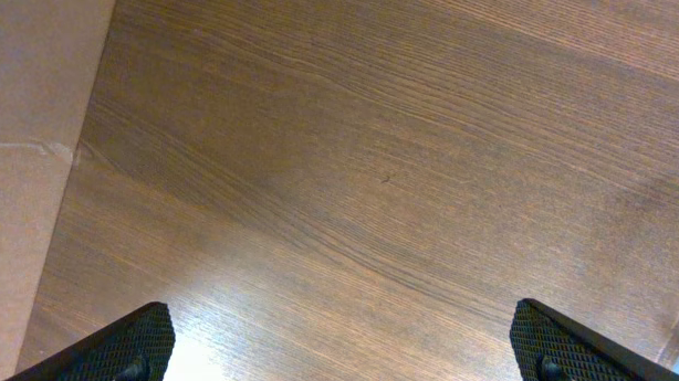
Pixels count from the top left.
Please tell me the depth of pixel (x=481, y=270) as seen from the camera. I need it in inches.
13.8
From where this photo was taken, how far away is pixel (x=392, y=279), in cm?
36.7
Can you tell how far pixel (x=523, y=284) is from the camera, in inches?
13.5
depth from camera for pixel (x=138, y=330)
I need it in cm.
8.1
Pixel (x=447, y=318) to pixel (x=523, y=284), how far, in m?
0.081
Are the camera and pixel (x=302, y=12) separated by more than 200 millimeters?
yes
